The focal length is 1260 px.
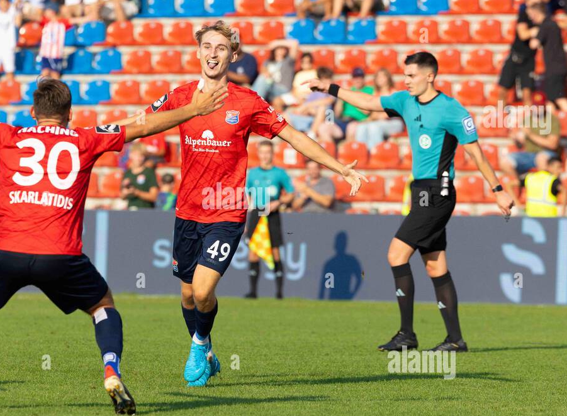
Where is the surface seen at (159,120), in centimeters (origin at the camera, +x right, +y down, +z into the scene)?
(-73, -51, 736)

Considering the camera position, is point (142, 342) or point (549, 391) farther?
point (142, 342)

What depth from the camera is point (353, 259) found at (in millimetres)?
18542

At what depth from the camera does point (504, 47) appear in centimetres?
2294

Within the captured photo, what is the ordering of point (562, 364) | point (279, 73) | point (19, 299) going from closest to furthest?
point (562, 364) < point (19, 299) < point (279, 73)

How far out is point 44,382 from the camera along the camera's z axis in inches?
356

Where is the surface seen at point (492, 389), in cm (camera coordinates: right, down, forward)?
(152, 132, 919)

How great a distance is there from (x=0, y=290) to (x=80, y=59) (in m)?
17.9

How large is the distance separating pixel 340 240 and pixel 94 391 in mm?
10225

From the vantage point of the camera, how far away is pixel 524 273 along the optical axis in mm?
18051

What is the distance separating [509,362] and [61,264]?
5.10 m

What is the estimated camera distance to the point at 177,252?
9394 mm

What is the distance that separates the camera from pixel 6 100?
78.7ft

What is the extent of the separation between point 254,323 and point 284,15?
11.3 m

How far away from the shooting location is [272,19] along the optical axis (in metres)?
24.3

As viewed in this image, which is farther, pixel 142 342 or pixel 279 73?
pixel 279 73

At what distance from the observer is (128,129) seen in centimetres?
741

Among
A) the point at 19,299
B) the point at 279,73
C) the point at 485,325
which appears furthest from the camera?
the point at 279,73

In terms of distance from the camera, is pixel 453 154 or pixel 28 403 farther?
pixel 453 154

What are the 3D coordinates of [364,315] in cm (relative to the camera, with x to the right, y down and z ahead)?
(103, 137, 1598)

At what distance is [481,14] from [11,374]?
51.7ft

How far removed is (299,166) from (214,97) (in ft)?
46.0

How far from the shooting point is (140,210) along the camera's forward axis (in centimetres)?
1914
